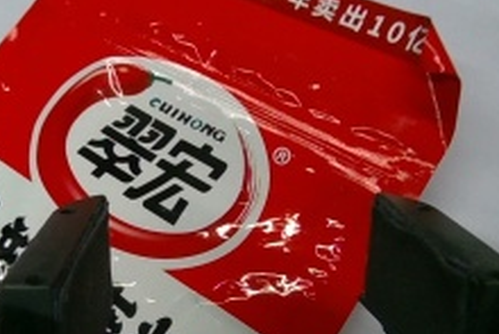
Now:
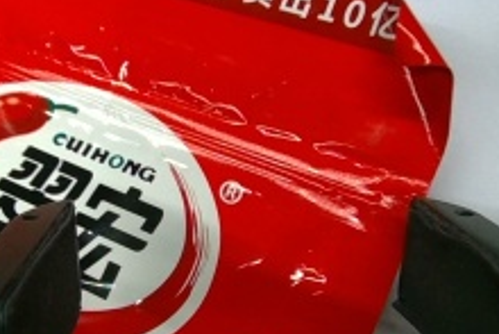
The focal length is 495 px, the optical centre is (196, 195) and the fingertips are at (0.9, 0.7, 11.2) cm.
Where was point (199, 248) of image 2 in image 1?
[251, 195]
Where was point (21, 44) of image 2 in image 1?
[135, 28]
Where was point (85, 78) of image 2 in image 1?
[181, 59]
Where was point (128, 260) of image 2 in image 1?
[195, 198]
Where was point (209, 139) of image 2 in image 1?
[271, 115]
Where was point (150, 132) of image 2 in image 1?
[225, 105]
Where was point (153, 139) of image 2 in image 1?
[226, 110]
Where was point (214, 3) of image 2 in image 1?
[289, 13]
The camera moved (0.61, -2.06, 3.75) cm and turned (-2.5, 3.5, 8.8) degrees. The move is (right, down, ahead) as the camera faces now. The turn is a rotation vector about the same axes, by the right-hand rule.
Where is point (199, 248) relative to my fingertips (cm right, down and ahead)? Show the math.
Same point in image 1: (251, 195)
Lens distortion: small
With the camera's turn undone = (251, 195) rotated by (2.5, -3.5, -8.8) degrees = (218, 167)
Disparity in y = 167 - 248 = -81 px
Pixels from centre = 167 - 195 = -28 px
Depth = (focal length · move down - pixels from centre · move ahead) / disparity = (495 · (-2.06) - (-28) · 3.75) / (-81) = (-1019.7 - (-105)) / (-81) = -914.7 / (-81) = 11.3 cm
Right of the camera = (x - centre x) · depth / focal length = (199 - 196) · 11.3 / 495 = 0.1 cm
Down from the camera = (y - centre y) · depth / focal length = (248 - 195) · 11.3 / 495 = 1.2 cm
From the fingertips = (right, down, depth) - fingertips = (0.1, 1.2, 11.3) - (0.9, 0.7, 11.2) = (-0.8, 0.5, 0.1) cm
Is that point where the fingertips would close? yes
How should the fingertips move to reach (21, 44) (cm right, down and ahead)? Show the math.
Same point in image 1: (135, 28)
Lens distortion: small
With the camera's turn undone = (135, 28) rotated by (2.5, -3.5, -8.8) degrees = (76, 16)
Disparity in x = 76 - 21 = 55 px
Pixels from centre = 76 - 196 = -120 px
Depth = (focal length · move right - pixels from centre · move ahead) / disparity = (495 · 0.61 - (-120) · 3.75) / 55 = (301.95 - (-450)) / 55 = 751.95 / 55 = 13.7 cm
Right of the camera = (x - centre x) · depth / focal length = (21 - 196) · 13.7 / 495 = -4.8 cm
Down from the camera = (y - centre y) · depth / focal length = (44 - 195) · 13.7 / 495 = -4.2 cm
From the fingertips = (right, down, depth) - fingertips = (-4.8, -4.2, 13.7) - (0.9, 0.7, 11.2) = (-5.7, -4.9, 2.5) cm
Is that point where the fingertips would close? no
